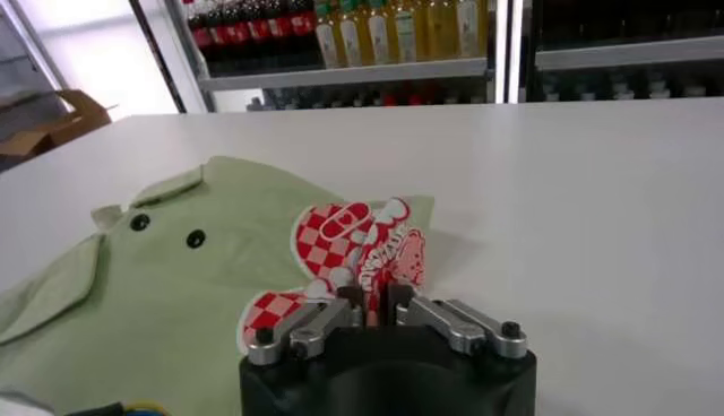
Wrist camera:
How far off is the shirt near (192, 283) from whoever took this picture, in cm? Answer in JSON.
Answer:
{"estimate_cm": 27.2}
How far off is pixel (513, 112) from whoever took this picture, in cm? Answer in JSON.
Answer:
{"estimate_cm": 42.4}
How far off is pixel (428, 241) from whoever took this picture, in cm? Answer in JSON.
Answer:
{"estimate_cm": 27.8}
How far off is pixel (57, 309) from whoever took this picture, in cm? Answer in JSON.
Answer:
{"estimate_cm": 27.0}
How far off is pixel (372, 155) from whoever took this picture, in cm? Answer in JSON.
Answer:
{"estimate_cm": 40.3}
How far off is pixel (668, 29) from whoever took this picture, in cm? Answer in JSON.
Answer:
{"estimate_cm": 72.3}
